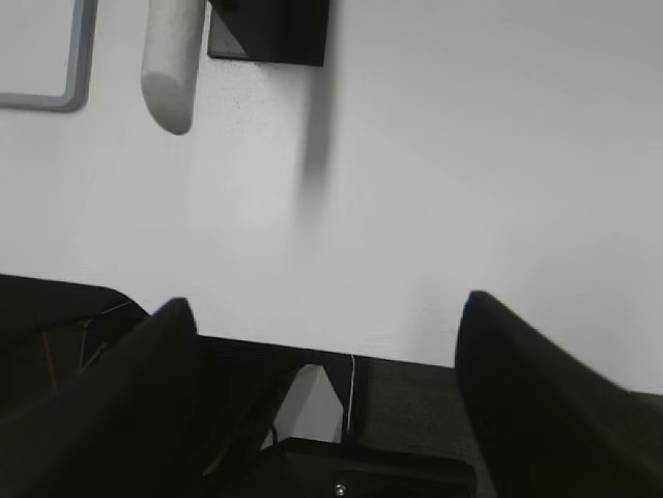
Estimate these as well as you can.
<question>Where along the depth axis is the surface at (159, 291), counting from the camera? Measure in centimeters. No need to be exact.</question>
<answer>34 cm</answer>
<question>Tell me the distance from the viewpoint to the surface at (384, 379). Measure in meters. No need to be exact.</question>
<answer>1.15 m</answer>
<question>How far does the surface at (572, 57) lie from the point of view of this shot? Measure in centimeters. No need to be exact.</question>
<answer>32 cm</answer>
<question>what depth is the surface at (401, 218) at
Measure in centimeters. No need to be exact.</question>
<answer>33 cm</answer>
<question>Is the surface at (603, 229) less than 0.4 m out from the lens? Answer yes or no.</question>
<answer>Yes</answer>
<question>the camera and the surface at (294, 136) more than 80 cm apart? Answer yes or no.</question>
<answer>No</answer>
